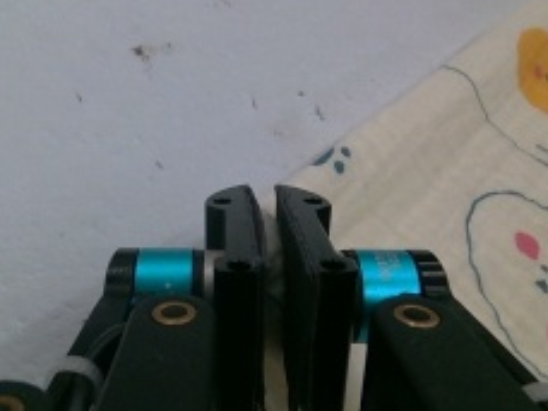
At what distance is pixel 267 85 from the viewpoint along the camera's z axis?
16.9cm

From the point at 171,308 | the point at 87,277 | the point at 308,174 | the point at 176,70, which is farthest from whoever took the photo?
the point at 176,70

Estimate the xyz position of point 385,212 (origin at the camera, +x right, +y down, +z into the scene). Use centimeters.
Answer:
(3.0, 0.2, 14.7)

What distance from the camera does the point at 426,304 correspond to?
0.251 ft

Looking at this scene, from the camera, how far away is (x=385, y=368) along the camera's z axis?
0.229 ft

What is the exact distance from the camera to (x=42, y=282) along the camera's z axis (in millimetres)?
114

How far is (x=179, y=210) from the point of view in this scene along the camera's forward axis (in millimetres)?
135

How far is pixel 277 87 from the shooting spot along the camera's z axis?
169 millimetres

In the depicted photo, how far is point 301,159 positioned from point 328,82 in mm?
37

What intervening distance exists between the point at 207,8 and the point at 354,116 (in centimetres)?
6.4

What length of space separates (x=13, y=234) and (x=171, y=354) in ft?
0.250

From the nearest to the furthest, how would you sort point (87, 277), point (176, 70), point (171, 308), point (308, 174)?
point (171, 308) → point (87, 277) → point (308, 174) → point (176, 70)

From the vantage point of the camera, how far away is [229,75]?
16.7 cm

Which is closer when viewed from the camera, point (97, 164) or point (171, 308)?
point (171, 308)

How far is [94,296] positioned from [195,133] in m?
0.057

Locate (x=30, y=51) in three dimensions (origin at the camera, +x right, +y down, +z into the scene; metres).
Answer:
(-0.074, -0.047, 0.150)

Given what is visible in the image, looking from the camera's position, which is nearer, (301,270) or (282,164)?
(301,270)

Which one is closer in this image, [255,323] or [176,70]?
[255,323]

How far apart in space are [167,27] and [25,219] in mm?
84

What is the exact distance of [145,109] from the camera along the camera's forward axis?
150 millimetres

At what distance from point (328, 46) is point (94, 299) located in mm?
121

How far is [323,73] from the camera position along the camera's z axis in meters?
0.179

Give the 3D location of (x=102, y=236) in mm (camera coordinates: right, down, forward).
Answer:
(-42, 8, 125)
